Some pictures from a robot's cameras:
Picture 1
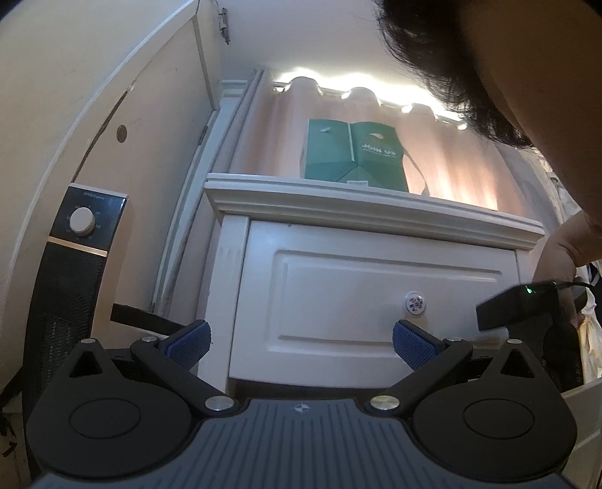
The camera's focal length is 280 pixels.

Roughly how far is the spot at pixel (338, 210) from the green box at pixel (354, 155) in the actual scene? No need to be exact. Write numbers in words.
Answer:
Fifteen centimetres.
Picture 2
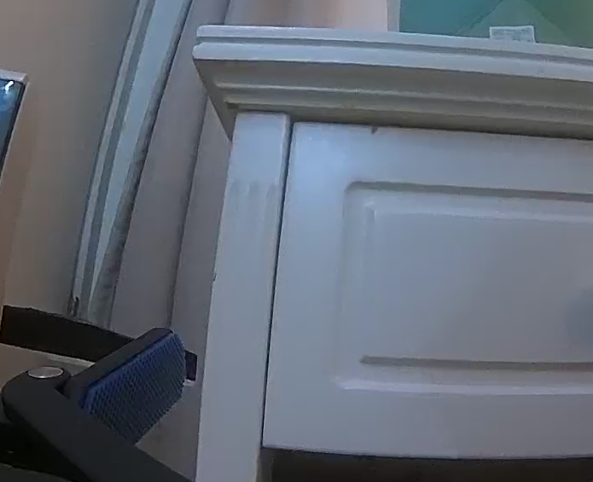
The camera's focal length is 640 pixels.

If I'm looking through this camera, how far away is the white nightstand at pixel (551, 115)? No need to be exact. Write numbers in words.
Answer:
Thirty-five centimetres.
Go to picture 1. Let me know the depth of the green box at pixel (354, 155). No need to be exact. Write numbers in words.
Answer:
Forty-three centimetres.
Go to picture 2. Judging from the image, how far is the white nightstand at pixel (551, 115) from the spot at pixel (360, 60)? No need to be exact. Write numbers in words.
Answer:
Twelve centimetres.
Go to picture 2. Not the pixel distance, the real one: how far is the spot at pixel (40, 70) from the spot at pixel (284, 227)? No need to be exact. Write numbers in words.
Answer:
Fifty-five centimetres.
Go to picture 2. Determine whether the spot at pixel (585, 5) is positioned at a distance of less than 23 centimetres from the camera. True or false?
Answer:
False.
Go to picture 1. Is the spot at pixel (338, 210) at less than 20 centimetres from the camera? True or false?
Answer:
False.
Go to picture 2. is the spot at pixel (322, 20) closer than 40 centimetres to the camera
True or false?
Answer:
False.
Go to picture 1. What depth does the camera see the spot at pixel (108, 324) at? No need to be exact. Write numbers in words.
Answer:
Thirty-four centimetres.
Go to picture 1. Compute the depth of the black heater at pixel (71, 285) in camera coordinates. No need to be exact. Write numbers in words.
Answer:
Twenty-seven centimetres.
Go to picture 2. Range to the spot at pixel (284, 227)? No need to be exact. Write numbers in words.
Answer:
Thirty-six centimetres.
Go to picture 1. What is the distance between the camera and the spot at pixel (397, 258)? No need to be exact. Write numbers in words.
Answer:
Thirty-three centimetres.
